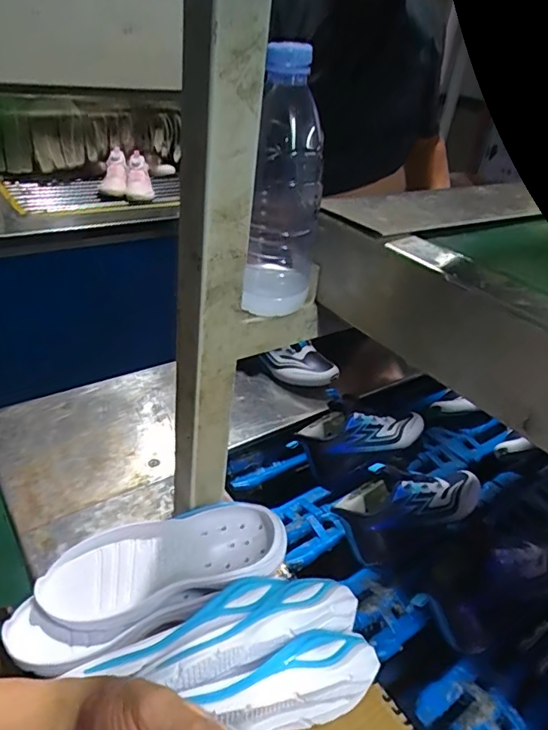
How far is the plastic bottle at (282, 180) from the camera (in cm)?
41.2
